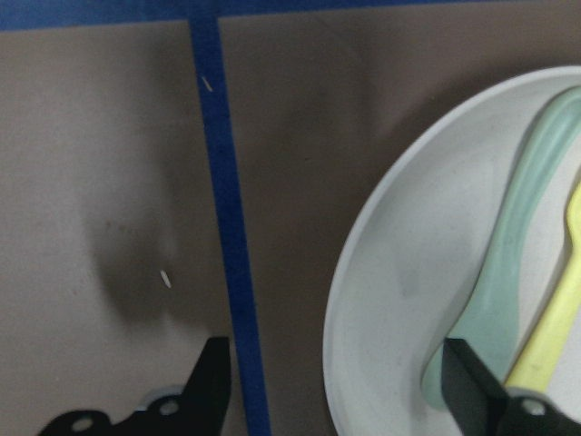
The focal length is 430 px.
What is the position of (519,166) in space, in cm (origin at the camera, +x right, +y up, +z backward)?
(9.8, 2.2, -18.7)

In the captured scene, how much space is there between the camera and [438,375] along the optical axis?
0.692 feet

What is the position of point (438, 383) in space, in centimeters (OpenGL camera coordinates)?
(7.0, -8.4, -21.3)

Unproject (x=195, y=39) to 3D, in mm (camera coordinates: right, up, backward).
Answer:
(-37, 64, -153)

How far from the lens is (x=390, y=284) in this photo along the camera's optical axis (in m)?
0.19

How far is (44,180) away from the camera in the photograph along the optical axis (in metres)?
0.15

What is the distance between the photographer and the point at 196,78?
0.513 feet

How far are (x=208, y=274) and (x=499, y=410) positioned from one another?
11.3cm

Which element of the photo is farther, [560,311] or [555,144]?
[560,311]

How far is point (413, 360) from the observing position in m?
0.21

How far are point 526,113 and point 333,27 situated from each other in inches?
3.56

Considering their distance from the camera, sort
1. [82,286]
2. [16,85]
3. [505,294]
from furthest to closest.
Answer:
[505,294]
[82,286]
[16,85]

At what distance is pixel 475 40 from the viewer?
17.9 centimetres

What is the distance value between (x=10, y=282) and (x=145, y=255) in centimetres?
4.9

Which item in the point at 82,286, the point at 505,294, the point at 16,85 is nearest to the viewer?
the point at 16,85

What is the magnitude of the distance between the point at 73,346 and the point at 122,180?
7.0cm

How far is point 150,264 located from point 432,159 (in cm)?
12.1

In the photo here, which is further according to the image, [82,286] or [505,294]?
[505,294]

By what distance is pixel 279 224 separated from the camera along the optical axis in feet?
0.58

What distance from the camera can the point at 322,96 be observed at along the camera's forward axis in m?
0.17

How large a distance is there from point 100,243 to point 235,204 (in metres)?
0.05

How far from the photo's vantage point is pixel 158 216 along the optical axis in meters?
0.16

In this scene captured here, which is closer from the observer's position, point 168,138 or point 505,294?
point 168,138
